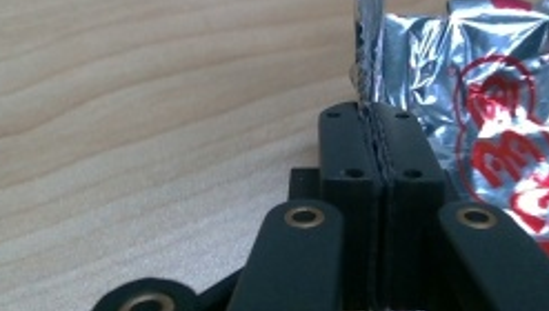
depth from camera for the spot at pixel (387, 43)
(in inches) Tell me briefly. Answer: Depth: 5.8 inches.
depth from camera for the spot at pixel (23, 61)
(in inches) Tell me briefly. Answer: Depth: 6.0 inches.
depth from camera for the spot at pixel (374, 136)
(in inches) Tell me briefly. Answer: Depth: 3.9 inches.
depth from camera for the spot at pixel (61, 247)
(in inches) Tell me briefly. Answer: Depth: 4.9 inches.
depth from camera for the spot at pixel (392, 98)
(in inches) Tell me briefly. Answer: Depth: 5.6 inches.
depth from camera for the spot at pixel (403, 14)
(in inches) Tell me briefly. Answer: Depth: 6.7 inches.
At what distance from the camera does the spot at pixel (307, 61) appear? (in inches) Tell me briefly. Answer: Roughly 6.2 inches.
What's the length of the vector from the spot at pixel (23, 61) to the spot at pixel (387, 43)? (in inches) Tell me briefly. Answer: Best guess: 4.3 inches.
